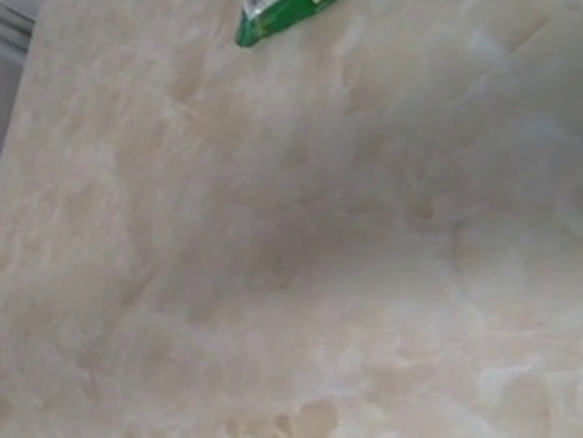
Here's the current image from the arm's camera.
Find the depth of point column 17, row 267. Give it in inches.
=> 25.4
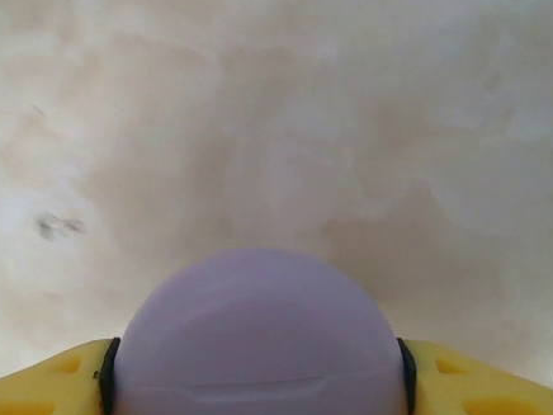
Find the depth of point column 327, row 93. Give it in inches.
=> 4.9
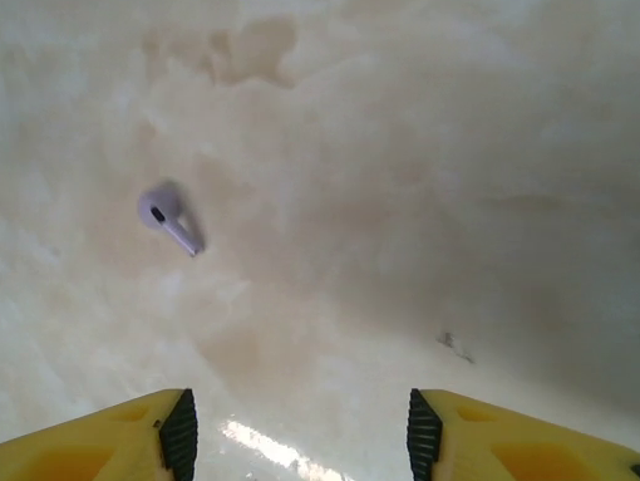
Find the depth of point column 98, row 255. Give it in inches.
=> 8.3
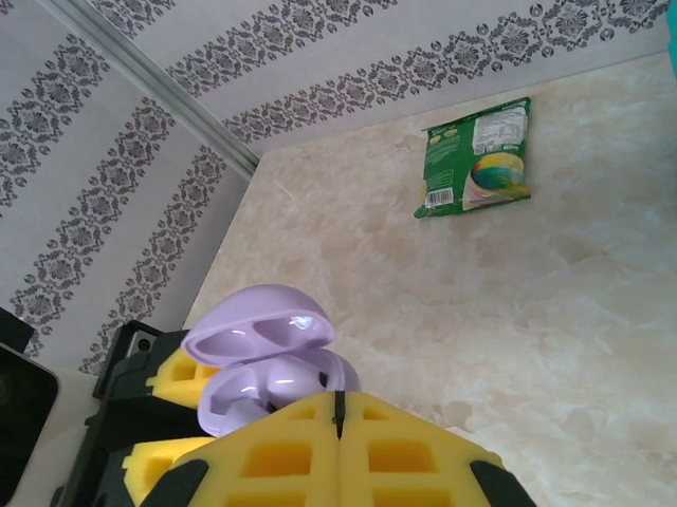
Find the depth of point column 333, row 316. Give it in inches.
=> 21.3
